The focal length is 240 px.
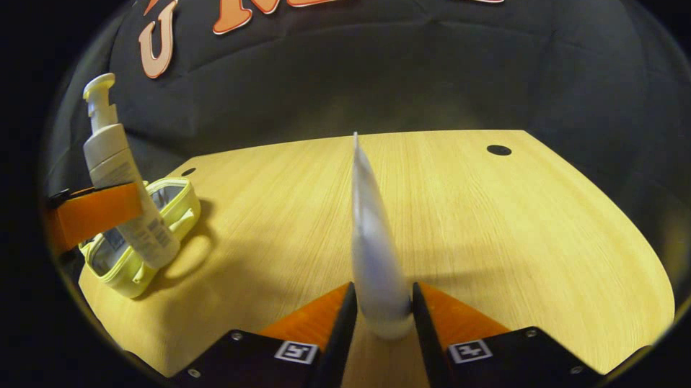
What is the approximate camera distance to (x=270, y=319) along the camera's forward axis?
187mm

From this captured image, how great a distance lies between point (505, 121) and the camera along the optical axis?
1.454 feet

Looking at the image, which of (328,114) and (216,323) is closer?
(216,323)

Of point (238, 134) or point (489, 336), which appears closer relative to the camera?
point (489, 336)

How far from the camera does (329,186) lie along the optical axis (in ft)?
1.245

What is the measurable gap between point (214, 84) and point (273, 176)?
35.4 centimetres

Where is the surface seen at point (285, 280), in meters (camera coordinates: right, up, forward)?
(-0.068, -0.106, 0.229)

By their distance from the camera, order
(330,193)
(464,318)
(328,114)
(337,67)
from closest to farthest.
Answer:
(464,318)
(330,193)
(337,67)
(328,114)

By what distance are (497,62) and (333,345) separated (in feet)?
1.909

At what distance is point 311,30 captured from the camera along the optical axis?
1.199 feet

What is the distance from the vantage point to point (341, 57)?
41.0 cm

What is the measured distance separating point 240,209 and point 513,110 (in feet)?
2.105

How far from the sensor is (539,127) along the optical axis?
418mm

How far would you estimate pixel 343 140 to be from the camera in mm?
546

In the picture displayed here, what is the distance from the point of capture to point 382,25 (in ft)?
1.119

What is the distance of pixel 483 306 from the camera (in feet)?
0.501

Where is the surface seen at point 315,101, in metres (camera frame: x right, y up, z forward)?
(-0.076, 0.243, 0.500)

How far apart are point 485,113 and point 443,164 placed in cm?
23.6

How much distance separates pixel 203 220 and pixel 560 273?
0.520m

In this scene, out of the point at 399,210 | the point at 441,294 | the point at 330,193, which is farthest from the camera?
the point at 330,193

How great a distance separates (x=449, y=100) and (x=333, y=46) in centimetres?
29.0

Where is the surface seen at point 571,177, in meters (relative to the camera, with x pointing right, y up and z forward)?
(0.387, 0.029, 0.254)

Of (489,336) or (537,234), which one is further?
(537,234)
